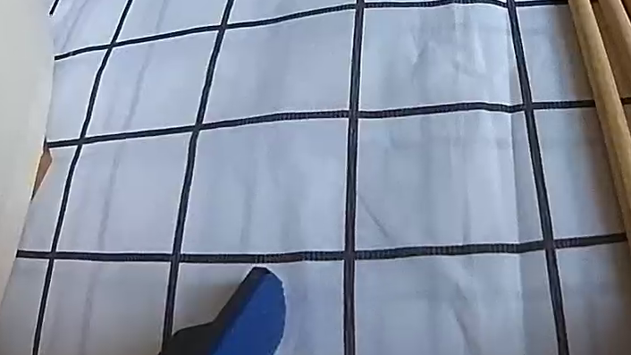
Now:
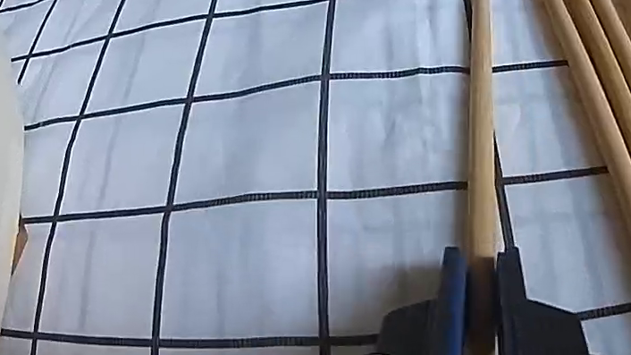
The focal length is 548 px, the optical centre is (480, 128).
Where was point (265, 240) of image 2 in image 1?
[294, 157]
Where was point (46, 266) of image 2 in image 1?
[69, 186]
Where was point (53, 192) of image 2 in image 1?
[80, 116]
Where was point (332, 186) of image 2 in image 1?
[363, 106]
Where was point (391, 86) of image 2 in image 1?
[424, 14]
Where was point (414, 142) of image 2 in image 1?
[446, 65]
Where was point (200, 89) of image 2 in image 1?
[234, 17]
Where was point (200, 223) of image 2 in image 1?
[229, 140]
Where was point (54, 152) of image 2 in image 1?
[84, 78]
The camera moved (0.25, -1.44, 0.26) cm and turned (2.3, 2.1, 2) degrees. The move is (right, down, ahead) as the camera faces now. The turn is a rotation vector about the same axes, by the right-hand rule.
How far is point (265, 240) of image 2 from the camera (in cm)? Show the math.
In image 1: (294, 157)
Lens distortion: too large to triangulate
Estimated depth ~ 13.2 cm
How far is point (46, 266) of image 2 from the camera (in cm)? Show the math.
In image 1: (69, 186)
Lens distortion: too large to triangulate
Estimated depth ~ 12.4 cm
